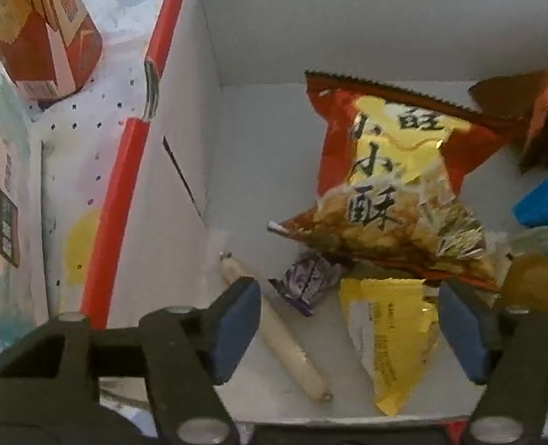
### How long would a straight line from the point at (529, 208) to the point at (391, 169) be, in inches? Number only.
3.1

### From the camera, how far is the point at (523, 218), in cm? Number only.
21.6

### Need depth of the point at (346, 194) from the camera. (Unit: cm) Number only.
19.9

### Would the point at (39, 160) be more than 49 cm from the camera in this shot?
No

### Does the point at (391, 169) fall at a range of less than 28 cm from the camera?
Yes

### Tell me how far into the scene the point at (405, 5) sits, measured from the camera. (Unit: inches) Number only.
9.6

